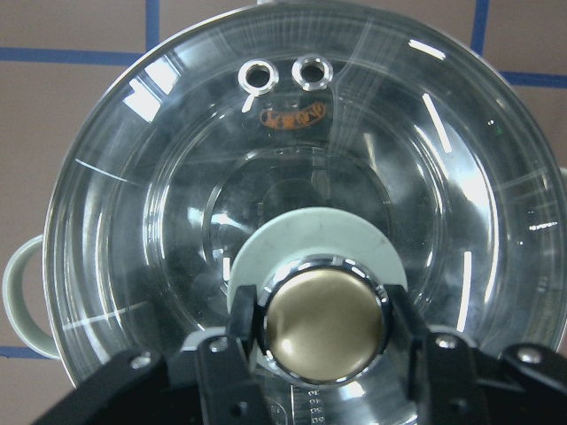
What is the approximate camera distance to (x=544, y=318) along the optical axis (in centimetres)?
20.1

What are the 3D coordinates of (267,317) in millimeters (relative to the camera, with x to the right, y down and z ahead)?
(-7, 34, 133)

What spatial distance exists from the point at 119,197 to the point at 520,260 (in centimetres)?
20.2

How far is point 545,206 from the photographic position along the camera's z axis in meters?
0.196

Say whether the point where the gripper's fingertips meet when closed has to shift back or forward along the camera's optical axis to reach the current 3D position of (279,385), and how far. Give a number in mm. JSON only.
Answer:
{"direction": "forward", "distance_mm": 57}

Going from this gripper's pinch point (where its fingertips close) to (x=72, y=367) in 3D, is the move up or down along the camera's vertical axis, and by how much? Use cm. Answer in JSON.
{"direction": "down", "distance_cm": 3.5}

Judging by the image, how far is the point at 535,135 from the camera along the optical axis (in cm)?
18.8

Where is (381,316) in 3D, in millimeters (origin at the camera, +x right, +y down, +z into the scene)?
(29, 33, 131)

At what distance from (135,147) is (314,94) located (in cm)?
9.2

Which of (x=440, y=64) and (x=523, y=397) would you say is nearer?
(x=523, y=397)

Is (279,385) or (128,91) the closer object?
(128,91)

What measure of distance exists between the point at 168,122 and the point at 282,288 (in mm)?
112

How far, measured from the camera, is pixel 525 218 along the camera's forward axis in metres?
0.202

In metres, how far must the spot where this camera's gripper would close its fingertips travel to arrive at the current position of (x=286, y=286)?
0.030

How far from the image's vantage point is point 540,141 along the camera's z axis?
18.8cm

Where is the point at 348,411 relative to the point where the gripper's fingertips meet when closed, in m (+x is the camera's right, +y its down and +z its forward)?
(0.018, 0.065, 0.055)

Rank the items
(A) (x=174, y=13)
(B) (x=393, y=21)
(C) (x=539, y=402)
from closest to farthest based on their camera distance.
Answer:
(C) (x=539, y=402), (B) (x=393, y=21), (A) (x=174, y=13)

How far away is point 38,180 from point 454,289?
31.0cm

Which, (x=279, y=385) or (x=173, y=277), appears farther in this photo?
(x=173, y=277)

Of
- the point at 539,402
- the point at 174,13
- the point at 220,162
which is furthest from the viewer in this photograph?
the point at 174,13

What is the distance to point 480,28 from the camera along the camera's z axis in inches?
12.29

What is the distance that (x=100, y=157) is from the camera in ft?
0.637

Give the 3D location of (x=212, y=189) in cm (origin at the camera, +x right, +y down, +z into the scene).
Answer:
(-4.5, -1.3, 24.0)

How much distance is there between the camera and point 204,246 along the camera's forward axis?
0.243 meters

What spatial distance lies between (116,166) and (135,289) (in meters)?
0.067

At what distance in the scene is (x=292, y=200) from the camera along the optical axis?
235mm

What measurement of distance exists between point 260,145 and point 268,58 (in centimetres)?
5.1
